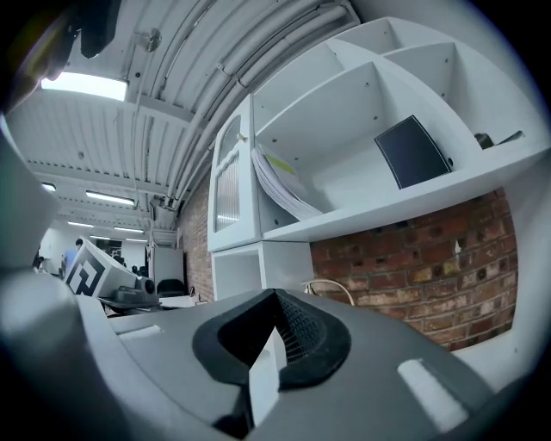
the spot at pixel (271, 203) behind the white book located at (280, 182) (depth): 7 cm.
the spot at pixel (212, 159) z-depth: 163 cm.
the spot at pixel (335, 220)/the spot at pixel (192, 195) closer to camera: The spot at pixel (335, 220).
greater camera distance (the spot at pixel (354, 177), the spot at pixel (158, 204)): The spot at pixel (158, 204).
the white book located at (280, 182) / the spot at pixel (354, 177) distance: 28 cm.
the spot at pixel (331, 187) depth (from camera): 43 cm.
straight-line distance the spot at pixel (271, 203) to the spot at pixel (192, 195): 250 cm.
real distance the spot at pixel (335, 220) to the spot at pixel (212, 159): 196 cm.
